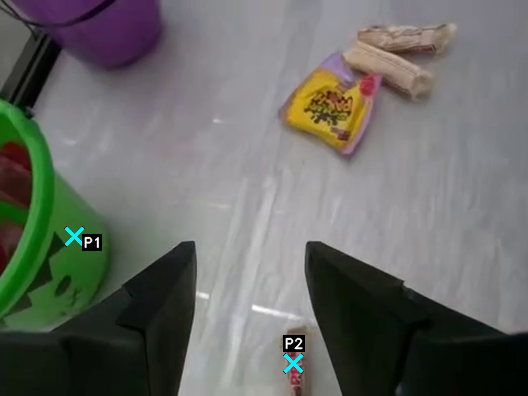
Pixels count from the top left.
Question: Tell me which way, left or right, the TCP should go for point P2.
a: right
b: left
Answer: a

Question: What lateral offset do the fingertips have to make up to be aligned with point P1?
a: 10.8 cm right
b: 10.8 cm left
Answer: b

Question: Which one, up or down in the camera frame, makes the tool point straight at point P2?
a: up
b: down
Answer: b

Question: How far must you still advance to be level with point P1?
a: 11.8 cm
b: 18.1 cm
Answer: a

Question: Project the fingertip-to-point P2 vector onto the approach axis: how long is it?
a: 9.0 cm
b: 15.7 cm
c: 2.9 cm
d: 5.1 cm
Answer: a

